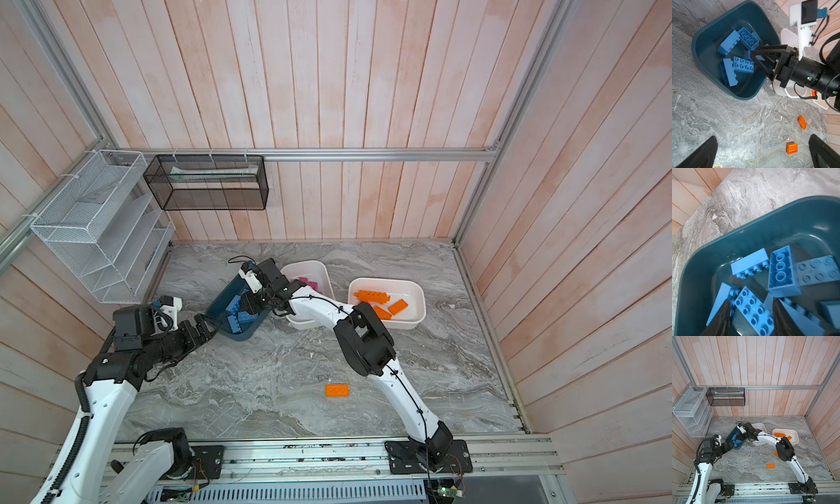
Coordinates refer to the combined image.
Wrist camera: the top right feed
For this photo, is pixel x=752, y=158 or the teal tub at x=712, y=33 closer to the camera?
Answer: The teal tub at x=712, y=33
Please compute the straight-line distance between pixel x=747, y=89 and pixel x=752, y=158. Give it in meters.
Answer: 0.194 m
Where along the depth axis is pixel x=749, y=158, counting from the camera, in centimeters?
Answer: 27.2 cm
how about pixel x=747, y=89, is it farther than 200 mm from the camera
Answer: Yes
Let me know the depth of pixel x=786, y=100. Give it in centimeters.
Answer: 40.3 cm
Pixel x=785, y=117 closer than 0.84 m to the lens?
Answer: Yes
